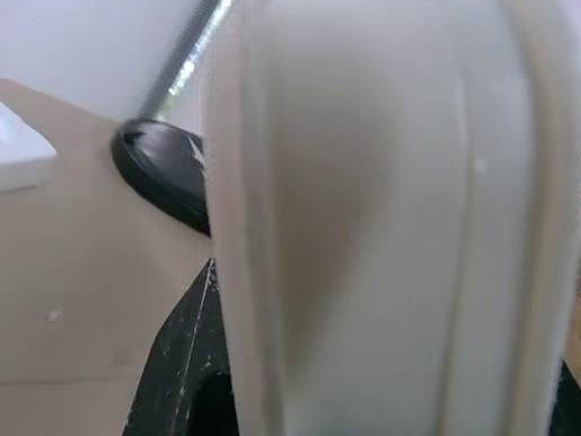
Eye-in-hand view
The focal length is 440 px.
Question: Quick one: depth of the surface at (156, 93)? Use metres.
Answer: 0.799

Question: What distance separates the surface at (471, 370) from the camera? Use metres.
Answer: 0.061

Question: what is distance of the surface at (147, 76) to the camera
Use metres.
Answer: 0.778

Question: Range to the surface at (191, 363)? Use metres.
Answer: 0.063

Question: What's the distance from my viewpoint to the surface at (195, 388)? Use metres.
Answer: 0.061

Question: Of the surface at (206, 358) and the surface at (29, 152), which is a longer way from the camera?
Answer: surface at (29, 152)

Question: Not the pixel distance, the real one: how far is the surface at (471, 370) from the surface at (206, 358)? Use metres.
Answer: 0.037

